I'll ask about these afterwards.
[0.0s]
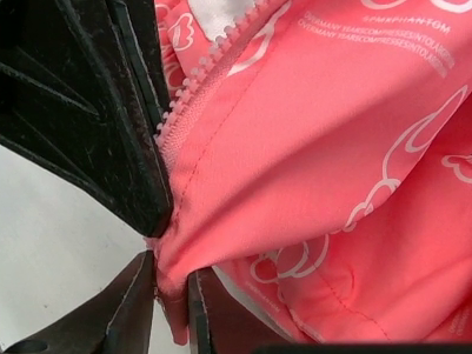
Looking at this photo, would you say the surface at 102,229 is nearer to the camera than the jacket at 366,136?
no
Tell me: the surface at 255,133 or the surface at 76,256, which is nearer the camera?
the surface at 255,133
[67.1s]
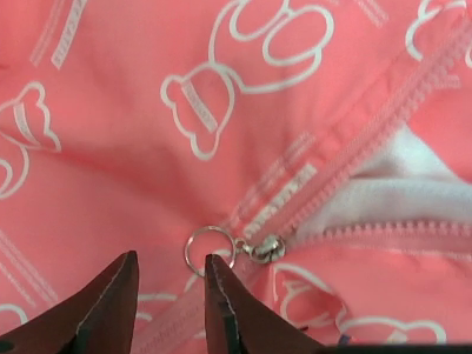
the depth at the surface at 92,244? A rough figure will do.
18 centimetres
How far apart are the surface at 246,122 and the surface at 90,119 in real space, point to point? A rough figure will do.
6 centimetres
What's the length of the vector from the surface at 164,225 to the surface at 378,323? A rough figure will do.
9 centimetres
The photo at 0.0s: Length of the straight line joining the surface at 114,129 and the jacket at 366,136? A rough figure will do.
7 centimetres
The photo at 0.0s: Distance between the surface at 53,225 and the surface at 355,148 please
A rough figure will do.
23 centimetres
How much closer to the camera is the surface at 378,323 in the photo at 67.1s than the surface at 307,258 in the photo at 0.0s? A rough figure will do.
5 centimetres
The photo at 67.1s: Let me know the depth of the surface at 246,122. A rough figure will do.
18 centimetres
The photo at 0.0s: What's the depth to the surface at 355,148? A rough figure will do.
14 centimetres
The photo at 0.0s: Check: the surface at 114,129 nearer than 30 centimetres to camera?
yes
